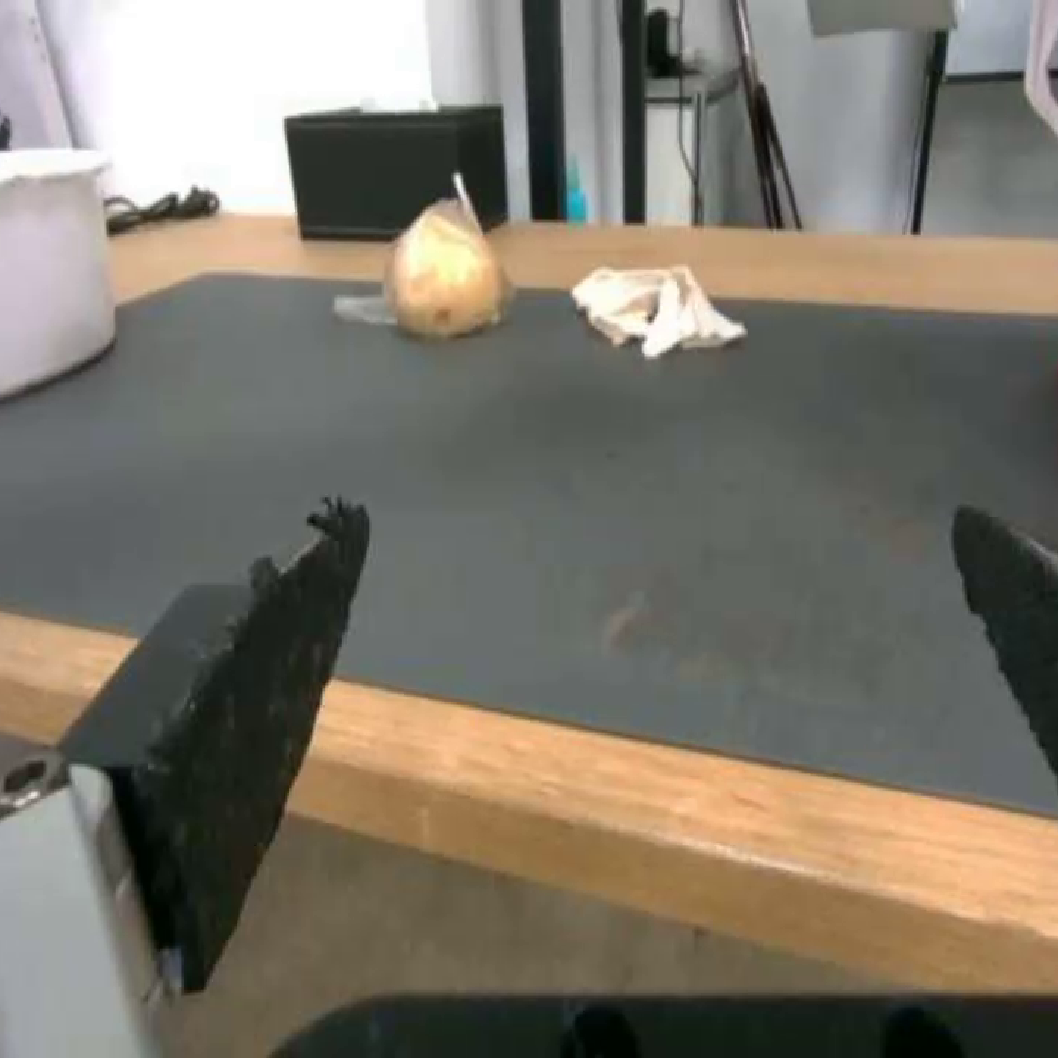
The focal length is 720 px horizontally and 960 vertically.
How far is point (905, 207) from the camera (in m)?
2.528
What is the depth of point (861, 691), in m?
0.227
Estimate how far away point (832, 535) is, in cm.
29.7
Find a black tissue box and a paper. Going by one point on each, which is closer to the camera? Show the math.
Black tissue box: at (365, 166), depth ≈ 76.7 cm
Paper: at (653, 306), depth ≈ 50.5 cm
Depths: 50.5 < 76.7
Closer: paper
